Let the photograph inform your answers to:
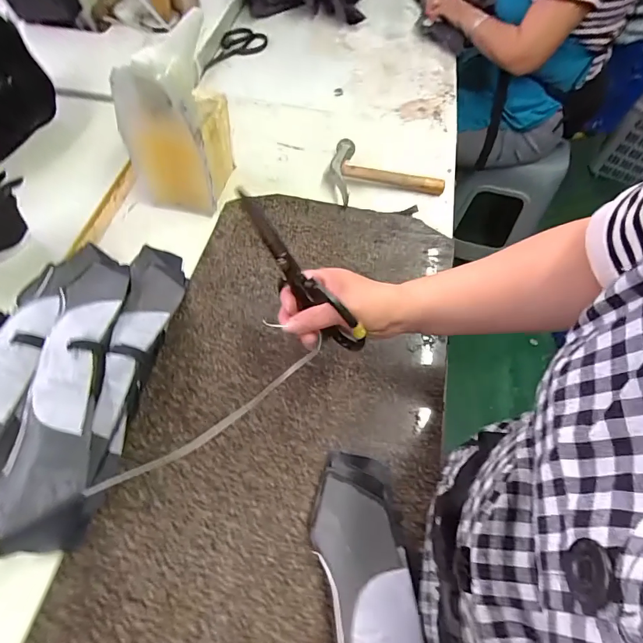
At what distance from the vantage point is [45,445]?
0.367 meters

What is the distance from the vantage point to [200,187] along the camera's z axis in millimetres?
616

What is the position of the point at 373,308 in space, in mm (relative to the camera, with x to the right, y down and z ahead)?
(49, -12, 376)

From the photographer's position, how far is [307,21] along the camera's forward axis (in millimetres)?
1036

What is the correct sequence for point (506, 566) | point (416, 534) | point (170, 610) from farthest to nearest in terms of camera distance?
1. point (416, 534)
2. point (170, 610)
3. point (506, 566)

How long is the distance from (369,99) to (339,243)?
1.549 feet

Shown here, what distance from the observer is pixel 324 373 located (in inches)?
18.75

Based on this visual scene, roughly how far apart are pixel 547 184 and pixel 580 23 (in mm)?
424

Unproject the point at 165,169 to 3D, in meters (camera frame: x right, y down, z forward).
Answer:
(-0.230, -0.224, 0.589)

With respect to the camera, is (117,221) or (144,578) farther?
(117,221)

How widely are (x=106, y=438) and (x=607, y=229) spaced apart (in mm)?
470

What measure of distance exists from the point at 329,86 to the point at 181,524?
879 millimetres

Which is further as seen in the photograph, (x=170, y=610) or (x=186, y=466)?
(x=186, y=466)

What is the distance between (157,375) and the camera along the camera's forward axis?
46.8 cm

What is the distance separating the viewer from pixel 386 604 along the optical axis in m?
0.343

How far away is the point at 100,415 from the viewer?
0.393m

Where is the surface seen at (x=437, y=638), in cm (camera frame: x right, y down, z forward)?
(8.7, 23.9, 30.3)

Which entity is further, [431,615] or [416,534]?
[416,534]

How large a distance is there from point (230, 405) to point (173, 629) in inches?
7.99

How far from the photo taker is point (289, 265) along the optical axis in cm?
36.1

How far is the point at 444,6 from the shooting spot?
101.9cm

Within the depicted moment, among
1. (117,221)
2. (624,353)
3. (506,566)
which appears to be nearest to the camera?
(624,353)

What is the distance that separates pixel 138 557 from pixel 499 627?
0.316 m
